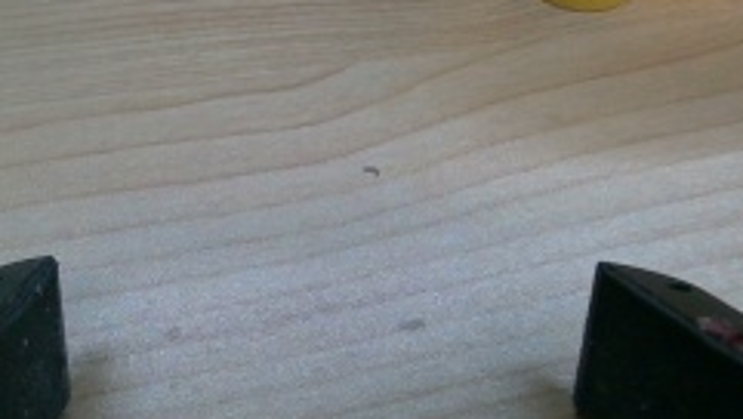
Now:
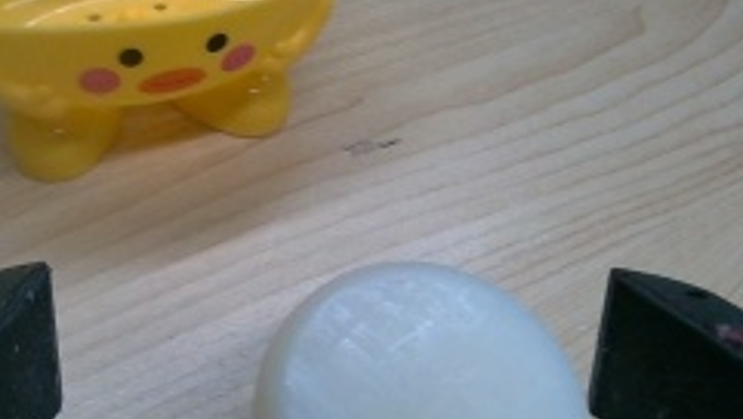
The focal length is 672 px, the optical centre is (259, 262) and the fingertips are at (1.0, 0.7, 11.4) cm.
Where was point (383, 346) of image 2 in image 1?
out of view
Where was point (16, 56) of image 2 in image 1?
out of view
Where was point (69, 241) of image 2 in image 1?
[603, 90]
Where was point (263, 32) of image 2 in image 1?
out of view
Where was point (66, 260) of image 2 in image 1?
[591, 115]
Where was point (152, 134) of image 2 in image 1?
out of view
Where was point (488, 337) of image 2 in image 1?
out of view
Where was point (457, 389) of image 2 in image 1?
out of view
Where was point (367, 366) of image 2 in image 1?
out of view
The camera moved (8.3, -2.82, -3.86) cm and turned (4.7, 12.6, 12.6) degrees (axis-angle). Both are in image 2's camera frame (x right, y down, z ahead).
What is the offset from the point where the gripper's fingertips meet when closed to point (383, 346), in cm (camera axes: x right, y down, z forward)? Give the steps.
In image 1: out of view, so can't triangulate
Estimated depth ≈ 13.3 cm
Right of the camera = (x - centre x) * depth / focal length = (383 - 259) * 13.3 / 672 = 2.5 cm
Down from the camera = (y - centre y) * depth / focal length = (346 - 262) * 13.3 / 672 = 1.7 cm
Offset = (right, down, depth) - fingertips = (2.5, 1.7, 13.3) - (1.0, 0.7, 11.4) = (1.5, 1.0, 1.9) cm
Between the fingers? no
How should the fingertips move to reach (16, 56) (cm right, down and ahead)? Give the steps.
In image 1: out of view, so can't triangulate
Estimated depth ≈ 15.2 cm
Right of the camera = (x - centre x) * depth / focal length = (16 - 259) * 15.2 / 672 = -5.5 cm
Down from the camera = (y - centre y) * depth / focal length = (56 - 262) * 15.2 / 672 = -4.7 cm
Offset = (right, down, depth) - fingertips = (-5.5, -4.7, 15.2) - (1.0, 0.7, 11.4) = (-6.5, -5.4, 3.8) cm
Between the fingers? no
